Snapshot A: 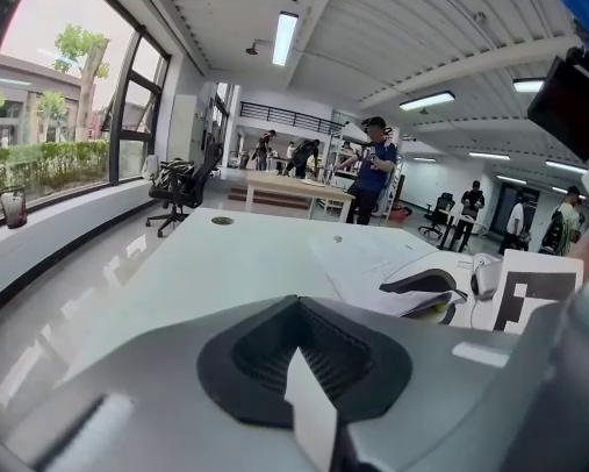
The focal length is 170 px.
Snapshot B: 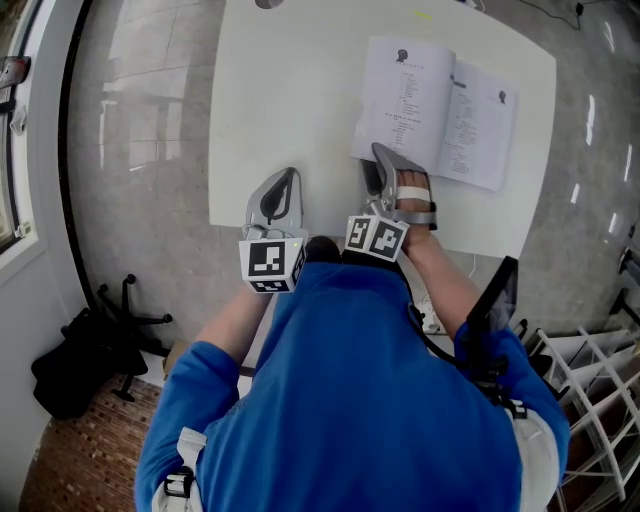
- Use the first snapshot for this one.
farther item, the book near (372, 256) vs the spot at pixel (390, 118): the spot at pixel (390, 118)
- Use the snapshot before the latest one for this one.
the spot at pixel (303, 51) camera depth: 5.9 feet
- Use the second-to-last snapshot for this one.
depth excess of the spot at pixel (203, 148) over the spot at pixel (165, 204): 4.6 feet
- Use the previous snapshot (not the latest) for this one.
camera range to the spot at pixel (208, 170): 5.7 feet
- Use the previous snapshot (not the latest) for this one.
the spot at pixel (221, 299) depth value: 0.7 feet
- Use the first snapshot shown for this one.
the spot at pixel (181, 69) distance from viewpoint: 6.0 feet
